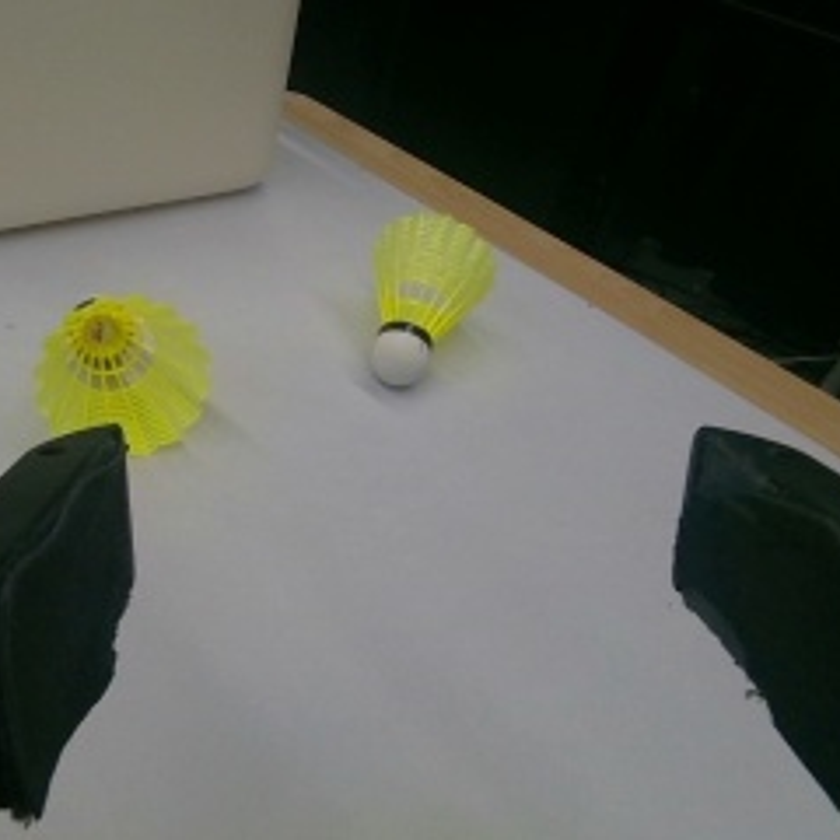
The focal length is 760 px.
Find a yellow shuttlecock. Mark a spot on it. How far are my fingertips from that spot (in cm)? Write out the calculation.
Where the fingertips would meet: at (398, 464), depth ≈ 11.2 cm
Yellow shuttlecock: at (124, 358), depth ≈ 29.0 cm
Ahead = object depth − fingertip depth = 29.0 − 11.2 = 17.8 cm
Right of the fingertips ≈ -9.0 cm
Down from the fingertips ≈ -3.0 cm
Straight-line distance = √(ahead² + right² + down²) = √(17.8² + (-9.0)² + (-3.0)²) = 20.2 cm
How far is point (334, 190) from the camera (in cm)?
51.2
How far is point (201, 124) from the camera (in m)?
0.426
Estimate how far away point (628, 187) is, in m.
1.512
